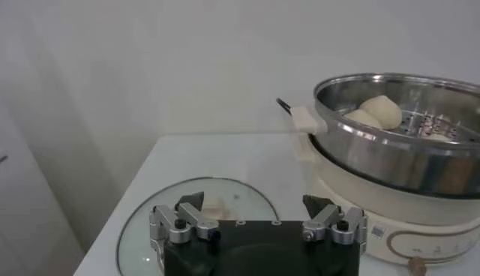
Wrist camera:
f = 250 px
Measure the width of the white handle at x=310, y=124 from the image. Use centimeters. 4.8 centimeters wide.
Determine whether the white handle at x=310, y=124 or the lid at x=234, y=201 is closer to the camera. The white handle is the nearer one.
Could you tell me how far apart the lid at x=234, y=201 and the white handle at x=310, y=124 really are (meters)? It's about 0.229 meters.
